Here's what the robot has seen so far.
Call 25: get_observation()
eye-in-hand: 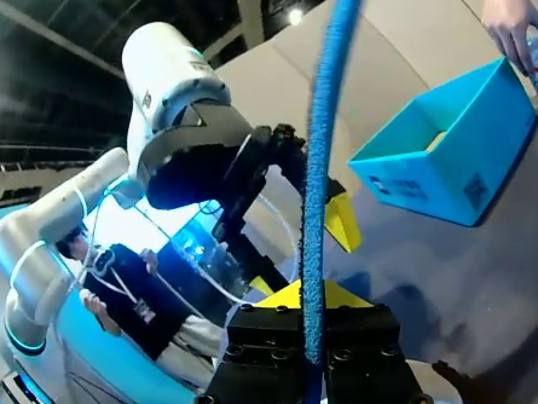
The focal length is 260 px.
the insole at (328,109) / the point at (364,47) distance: 227 centimetres
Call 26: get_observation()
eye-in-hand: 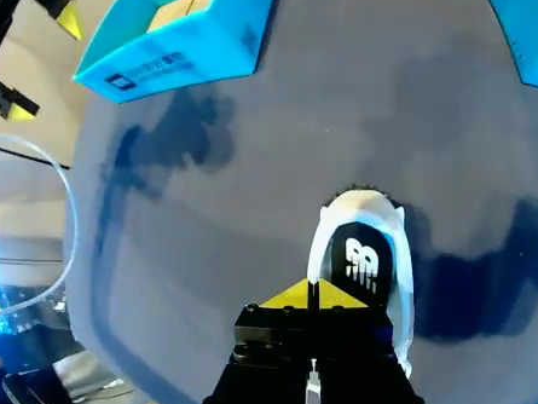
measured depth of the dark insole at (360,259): 21 centimetres
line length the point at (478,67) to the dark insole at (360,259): 31 centimetres
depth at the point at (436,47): 25 centimetres
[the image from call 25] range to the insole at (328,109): 7 centimetres
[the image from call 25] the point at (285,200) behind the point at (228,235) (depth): 164 centimetres
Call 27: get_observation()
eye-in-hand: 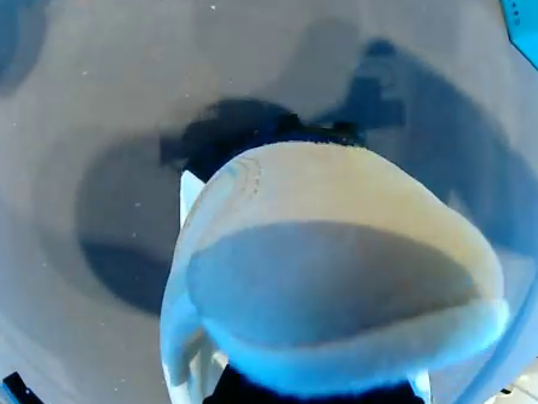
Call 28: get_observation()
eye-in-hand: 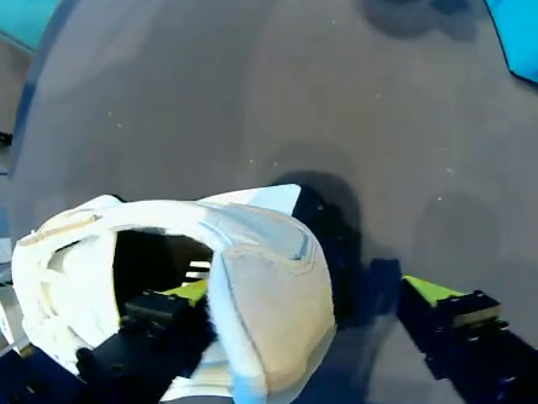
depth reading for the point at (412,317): 8 centimetres
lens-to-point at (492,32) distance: 13 centimetres
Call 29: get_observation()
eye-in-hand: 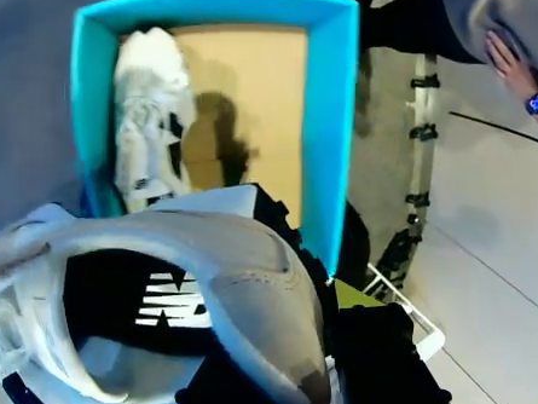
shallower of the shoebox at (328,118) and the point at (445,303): The shoebox at (328,118)
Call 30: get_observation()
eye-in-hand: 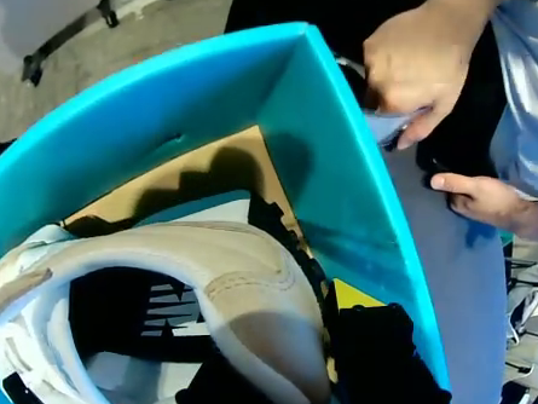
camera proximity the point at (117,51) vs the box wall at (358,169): The box wall at (358,169)
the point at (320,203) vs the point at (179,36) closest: The point at (320,203)
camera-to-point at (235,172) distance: 22 centimetres
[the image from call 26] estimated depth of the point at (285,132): 32 centimetres
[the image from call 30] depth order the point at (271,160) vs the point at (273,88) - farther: The point at (271,160)
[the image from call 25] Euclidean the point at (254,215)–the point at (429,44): 203 centimetres
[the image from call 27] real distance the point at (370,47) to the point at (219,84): 9 centimetres
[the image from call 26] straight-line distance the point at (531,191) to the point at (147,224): 58 centimetres
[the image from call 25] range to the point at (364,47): 177 centimetres
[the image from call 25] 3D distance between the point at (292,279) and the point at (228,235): 52 centimetres
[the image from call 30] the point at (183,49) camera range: 8 centimetres
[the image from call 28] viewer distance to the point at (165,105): 18 centimetres
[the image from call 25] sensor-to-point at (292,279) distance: 71 centimetres
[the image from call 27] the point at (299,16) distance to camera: 12 centimetres
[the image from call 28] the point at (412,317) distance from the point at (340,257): 8 centimetres
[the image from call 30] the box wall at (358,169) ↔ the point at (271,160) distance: 13 centimetres
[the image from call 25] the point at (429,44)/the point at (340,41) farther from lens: The point at (429,44)
